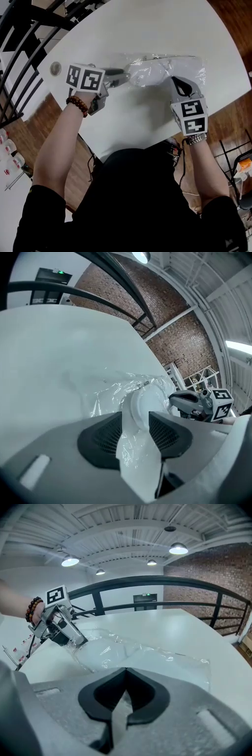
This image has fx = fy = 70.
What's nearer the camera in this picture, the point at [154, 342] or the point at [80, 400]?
The point at [80, 400]
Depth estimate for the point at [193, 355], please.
76.6 inches
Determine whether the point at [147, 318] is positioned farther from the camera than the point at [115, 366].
Yes
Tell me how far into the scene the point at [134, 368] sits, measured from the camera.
8.5 inches
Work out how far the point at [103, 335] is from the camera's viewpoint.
7.1 inches
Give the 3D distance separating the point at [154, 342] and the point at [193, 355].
59.6 inches
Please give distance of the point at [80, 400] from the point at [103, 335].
6.5 inches
